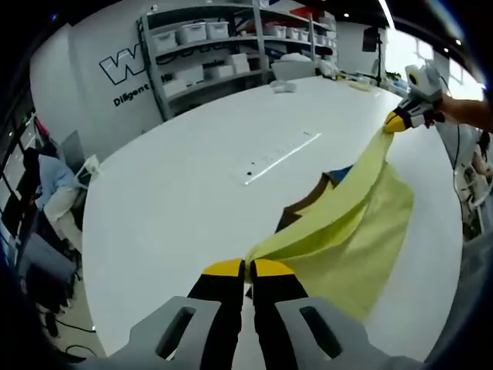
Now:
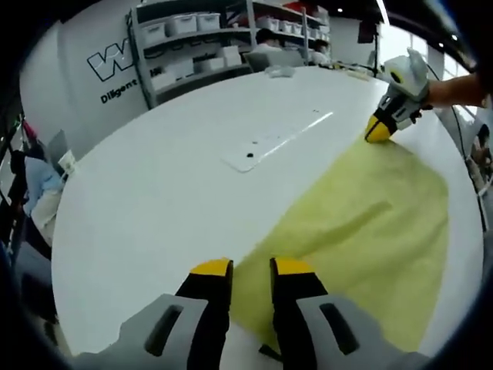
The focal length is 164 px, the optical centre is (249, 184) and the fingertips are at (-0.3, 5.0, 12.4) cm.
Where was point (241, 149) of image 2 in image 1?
[243, 168]
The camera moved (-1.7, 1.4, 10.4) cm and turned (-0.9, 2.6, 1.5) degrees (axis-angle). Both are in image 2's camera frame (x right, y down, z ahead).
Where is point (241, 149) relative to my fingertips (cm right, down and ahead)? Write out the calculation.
In image 1: (243, 168)
Lens distortion: small
With the camera's turn undone = (243, 168) rotated by (0.9, -2.6, -1.5) degrees = (235, 166)
Disparity in y = 166 − 149 = 17 px
Pixels from centre = 166 − 184 = -18 px
Depth = (focal length × move down − pixels from centre × move ahead) ÷ disparity = (164 × 1.4 − (-18) × 10.4) ÷ 17 = (229.6 − (-187.2)) ÷ 17 = 416.8 ÷ 17 = 24.5 cm
Right of the camera = (x − centre x) × depth ÷ focal length = (241 − 249) × 24.5 ÷ 164 = -1.2 cm
Down from the camera = (y − centre y) × depth ÷ focal length = (149 − 184) × 24.5 ÷ 164 = -5.2 cm
Offset = (right, down, depth) − fingertips = (-1.2, -5.2, 24.5) − (-0.3, 5.0, 12.4) = (-0.9, -10.2, 12.1) cm
Between the fingers? no
